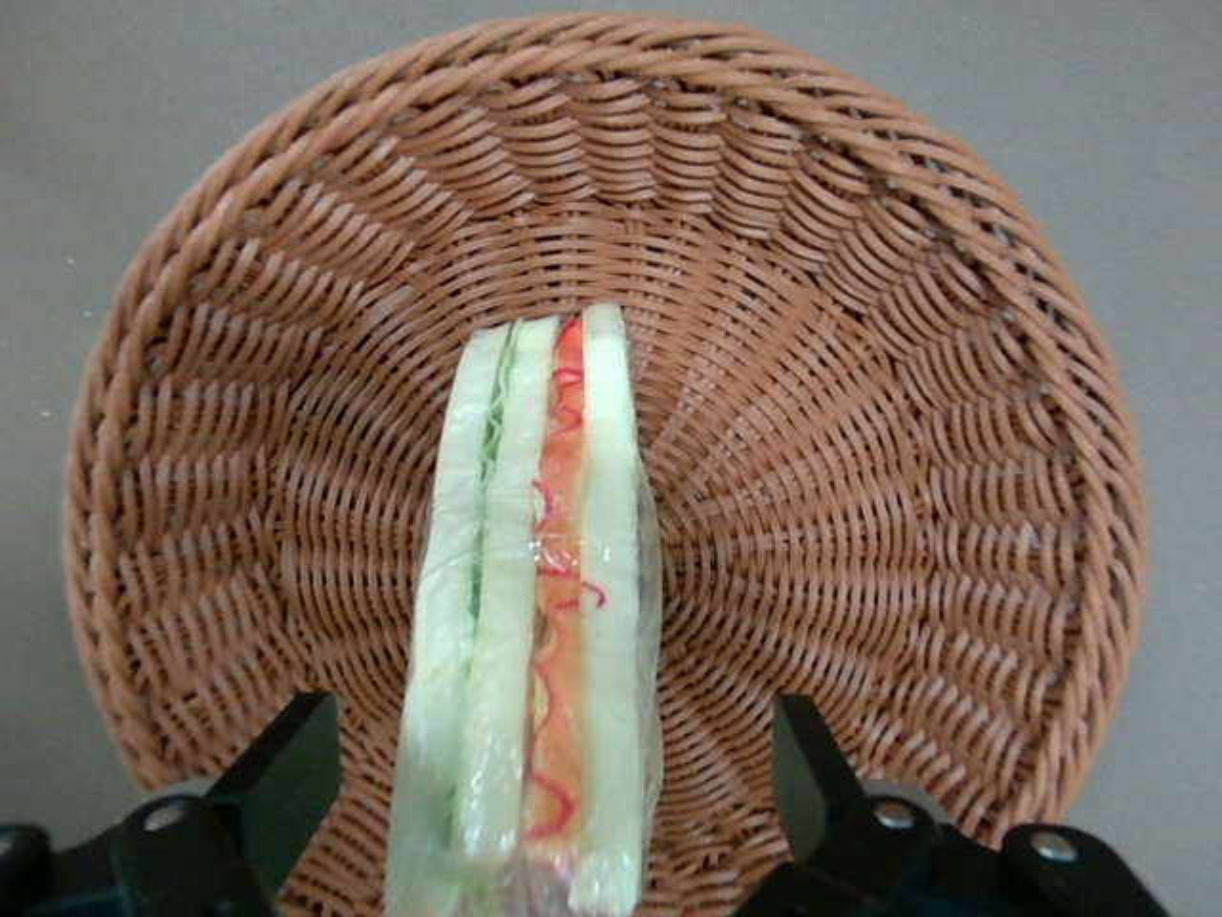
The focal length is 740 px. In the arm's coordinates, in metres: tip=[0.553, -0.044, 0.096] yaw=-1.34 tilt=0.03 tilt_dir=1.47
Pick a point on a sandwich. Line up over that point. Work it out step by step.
Sandwich: pixel (545, 574)
Where the gripper would land: (561, 705)
Gap right in the picture: about -0.004 m
Gap up in the picture: about 0.029 m
Picture right, in the arm's axes = (cos(yaw), sin(yaw)) = (cos(-1.34), sin(-1.34)) = (0.229, -0.973)
Picture up, in the arm's axes = (-sin(yaw), cos(yaw)) = (0.973, 0.229)
Move = gap right * picture right + gap up * picture up = -0.004 * (0.229, -0.973) + 0.029 * (0.973, 0.229) = (0.027, 0.011) m
Goal = tip + move = (0.553, -0.044) + (0.027, 0.011) = (0.580, -0.033) m
Distance to move = sqrt(0.027^2 + 0.011^2) = 0.029 m
Lined up to begin with (within 0.02 m)? 0.029 >= 0.02, so no
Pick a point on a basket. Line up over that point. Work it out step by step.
Basket: pixel (858, 384)
Where the gripper would land: (561, 705)
Gap right in the picture: about 0.085 m
Gap up in the picture: about 0.066 m
Picture right, in the arm's axes = (cos(yaw), sin(yaw)) = (cos(-1.34), sin(-1.34)) = (0.229, -0.973)
Picture up, in the arm's axes = (-sin(yaw), cos(yaw)) = (0.973, 0.229)
Move = gap right * picture right + gap up * picture up = 0.085 * (0.229, -0.973) + 0.066 * (0.973, 0.229) = (0.084, -0.068) m
Goal = tip + move = (0.553, -0.044) + (0.084, -0.068) = (0.637, -0.112) m
Distance to move = sqrt(0.084^2 + (-0.068)^2) = 0.108 m
Lined up to begin with (within 0.02 m)? 0.108 >= 0.02, so no
